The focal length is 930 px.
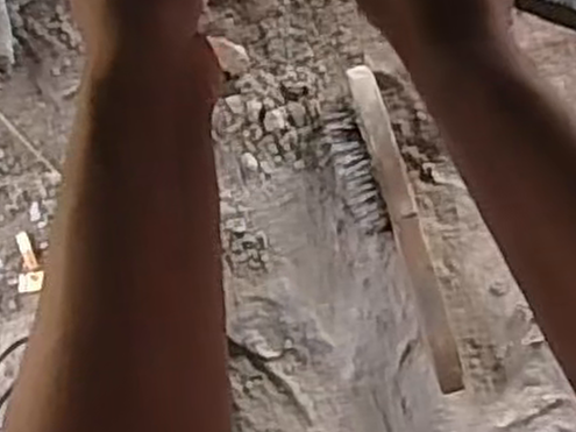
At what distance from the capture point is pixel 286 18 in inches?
27.76

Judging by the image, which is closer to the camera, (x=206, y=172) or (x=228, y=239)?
(x=206, y=172)

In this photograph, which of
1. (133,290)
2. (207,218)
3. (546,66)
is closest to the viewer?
(133,290)

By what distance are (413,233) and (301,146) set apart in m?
0.109

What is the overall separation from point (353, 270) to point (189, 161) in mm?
337

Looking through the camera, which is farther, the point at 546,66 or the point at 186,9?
the point at 546,66

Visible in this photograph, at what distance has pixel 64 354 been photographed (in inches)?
13.09

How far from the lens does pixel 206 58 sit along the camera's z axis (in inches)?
16.21

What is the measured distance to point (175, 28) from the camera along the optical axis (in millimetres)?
397

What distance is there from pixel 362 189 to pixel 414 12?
316 mm

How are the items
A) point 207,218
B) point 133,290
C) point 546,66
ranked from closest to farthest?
point 133,290
point 207,218
point 546,66

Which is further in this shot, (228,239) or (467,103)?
(228,239)

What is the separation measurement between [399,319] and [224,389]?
0.360m

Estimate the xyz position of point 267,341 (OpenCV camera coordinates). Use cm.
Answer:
(-1.6, 9.4, 70.1)

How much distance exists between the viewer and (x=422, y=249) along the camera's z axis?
2.188 ft

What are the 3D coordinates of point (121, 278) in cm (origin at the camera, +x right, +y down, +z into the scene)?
(-6.2, 2.3, 34.7)

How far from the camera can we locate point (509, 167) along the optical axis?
0.352 m

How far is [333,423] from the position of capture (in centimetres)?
70.6

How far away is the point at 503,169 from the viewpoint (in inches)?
13.92

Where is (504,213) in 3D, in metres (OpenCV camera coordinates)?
(0.083, -0.001, 0.358)

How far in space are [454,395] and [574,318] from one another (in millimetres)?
363

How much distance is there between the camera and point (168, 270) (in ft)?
1.170

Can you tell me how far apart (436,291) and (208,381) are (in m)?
0.346
